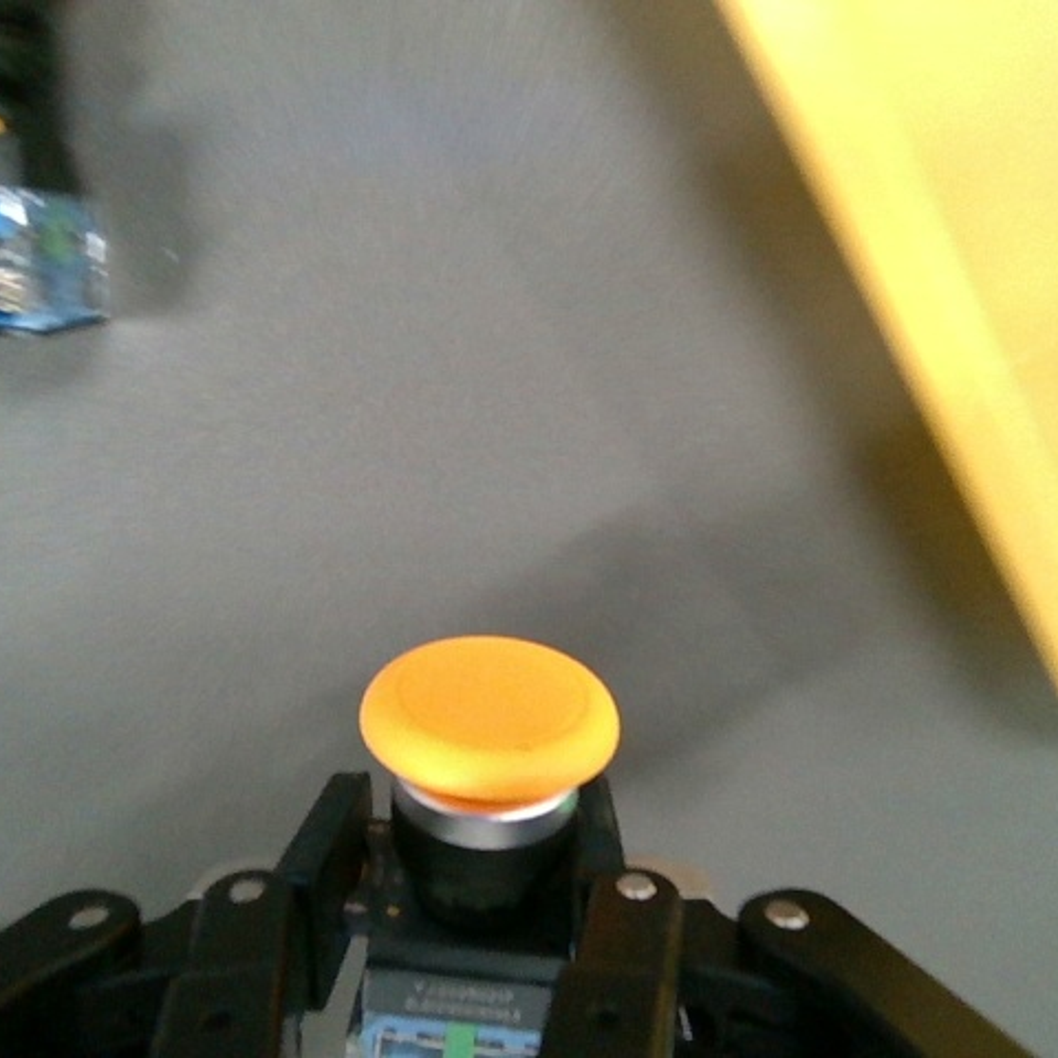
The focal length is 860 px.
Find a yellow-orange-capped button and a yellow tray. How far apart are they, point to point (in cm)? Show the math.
Yellow-orange-capped button: at (490, 721), depth ≈ 13.0 cm
Yellow tray: at (999, 153), depth ≈ 17.9 cm
Gap in the image plane ≈ 15.3 cm
Depth gap = 17.9 − 13.0 = 4.9 cm
Straight-line distance = √(gap in the image plane² + depth gap²) = √(15.3² + 4.9²) = 16.1 cm
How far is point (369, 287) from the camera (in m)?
0.181
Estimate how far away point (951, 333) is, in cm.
16.0
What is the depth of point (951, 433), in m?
0.168
